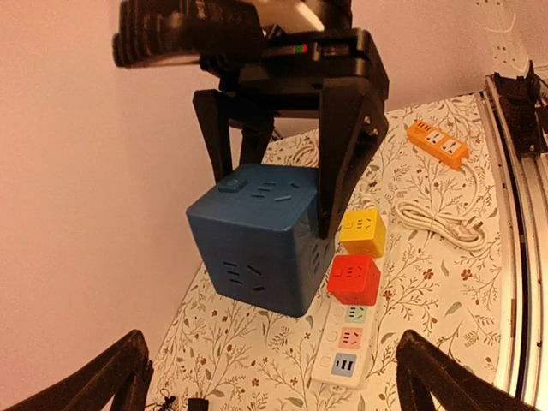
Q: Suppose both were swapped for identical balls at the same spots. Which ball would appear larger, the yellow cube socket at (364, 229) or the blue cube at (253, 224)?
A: the blue cube
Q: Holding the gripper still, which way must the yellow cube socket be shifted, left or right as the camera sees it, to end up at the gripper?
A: left
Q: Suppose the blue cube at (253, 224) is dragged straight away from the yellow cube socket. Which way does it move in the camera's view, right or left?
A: left
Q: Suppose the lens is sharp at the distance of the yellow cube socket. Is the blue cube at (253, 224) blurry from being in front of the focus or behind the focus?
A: in front of the focus
